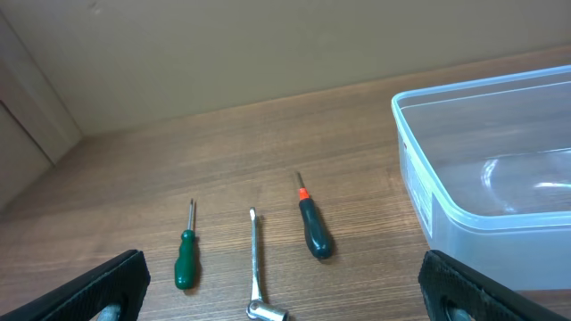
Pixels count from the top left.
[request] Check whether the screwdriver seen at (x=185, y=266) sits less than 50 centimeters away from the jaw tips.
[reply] Yes.
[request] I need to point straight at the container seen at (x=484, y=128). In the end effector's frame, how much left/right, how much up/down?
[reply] It's 21.7 centimeters right and 3.4 centimeters down in the gripper's frame.
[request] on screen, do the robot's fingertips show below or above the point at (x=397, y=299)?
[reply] The robot's fingertips appear above the point at (x=397, y=299) in the picture.
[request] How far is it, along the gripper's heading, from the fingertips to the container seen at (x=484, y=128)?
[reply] Roughly 22.7 centimeters.
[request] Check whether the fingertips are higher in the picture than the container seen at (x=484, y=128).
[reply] No.
